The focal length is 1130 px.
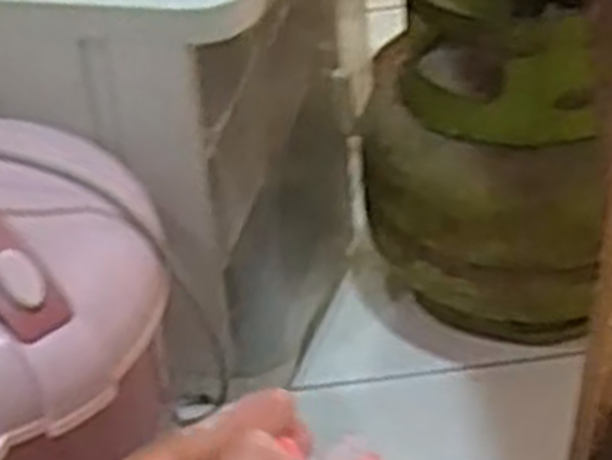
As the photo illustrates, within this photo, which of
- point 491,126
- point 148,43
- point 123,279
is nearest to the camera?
point 123,279

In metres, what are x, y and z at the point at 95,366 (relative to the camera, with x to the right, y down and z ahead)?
(-0.111, 0.072, 0.595)

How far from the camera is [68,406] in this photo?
59.1 cm

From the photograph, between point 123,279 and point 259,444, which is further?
point 123,279

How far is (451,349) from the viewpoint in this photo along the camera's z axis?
978 mm

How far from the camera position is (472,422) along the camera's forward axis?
2.904ft

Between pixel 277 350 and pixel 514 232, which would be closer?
pixel 514 232

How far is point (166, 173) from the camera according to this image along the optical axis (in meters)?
0.782

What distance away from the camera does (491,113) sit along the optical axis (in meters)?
0.827

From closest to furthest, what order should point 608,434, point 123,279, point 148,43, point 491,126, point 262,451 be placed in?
1. point 262,451
2. point 608,434
3. point 123,279
4. point 148,43
5. point 491,126

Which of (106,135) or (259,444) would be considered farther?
(106,135)

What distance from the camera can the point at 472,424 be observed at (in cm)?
88.4

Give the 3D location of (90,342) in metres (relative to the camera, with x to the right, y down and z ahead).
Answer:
(-0.113, 0.059, 0.591)

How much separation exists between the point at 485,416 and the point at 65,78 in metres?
0.408

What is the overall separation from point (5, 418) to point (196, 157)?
256 mm

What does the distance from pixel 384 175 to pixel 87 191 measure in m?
0.304

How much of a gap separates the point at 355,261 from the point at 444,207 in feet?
0.610

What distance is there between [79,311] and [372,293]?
450 mm

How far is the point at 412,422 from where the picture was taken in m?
0.882

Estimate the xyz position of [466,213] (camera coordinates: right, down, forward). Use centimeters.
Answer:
(11.7, -1.3, 84.8)

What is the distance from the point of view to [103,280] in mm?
612

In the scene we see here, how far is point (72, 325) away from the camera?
1.925 ft

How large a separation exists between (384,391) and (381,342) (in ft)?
0.296
